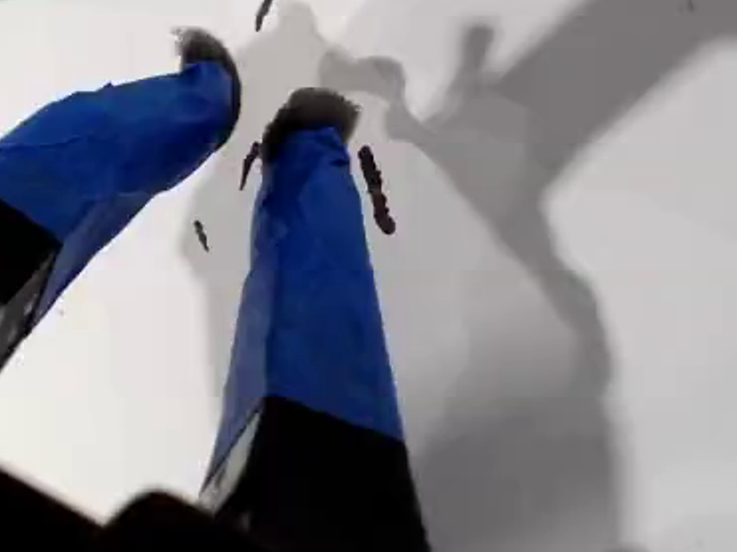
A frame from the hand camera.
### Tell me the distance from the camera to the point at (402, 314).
About 18.0 cm.

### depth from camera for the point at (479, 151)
About 16.7 cm.

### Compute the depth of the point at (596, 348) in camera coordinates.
About 16.8 cm.

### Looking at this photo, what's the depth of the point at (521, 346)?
About 17.3 cm.

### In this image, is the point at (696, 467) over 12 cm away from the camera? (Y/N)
Y.

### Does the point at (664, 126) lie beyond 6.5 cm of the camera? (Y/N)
Y.

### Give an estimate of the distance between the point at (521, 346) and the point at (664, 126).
About 4.4 cm.

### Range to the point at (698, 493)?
About 16.8 cm.

